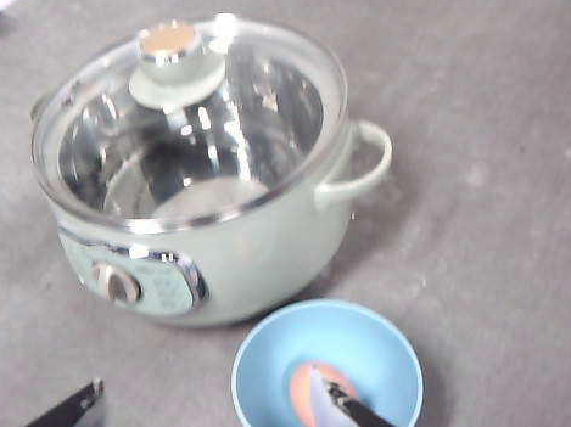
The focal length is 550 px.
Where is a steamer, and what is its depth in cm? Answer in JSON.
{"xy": [216, 259], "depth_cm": 36.4}
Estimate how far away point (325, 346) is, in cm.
40.1
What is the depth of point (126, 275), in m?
0.375
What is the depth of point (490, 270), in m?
0.441
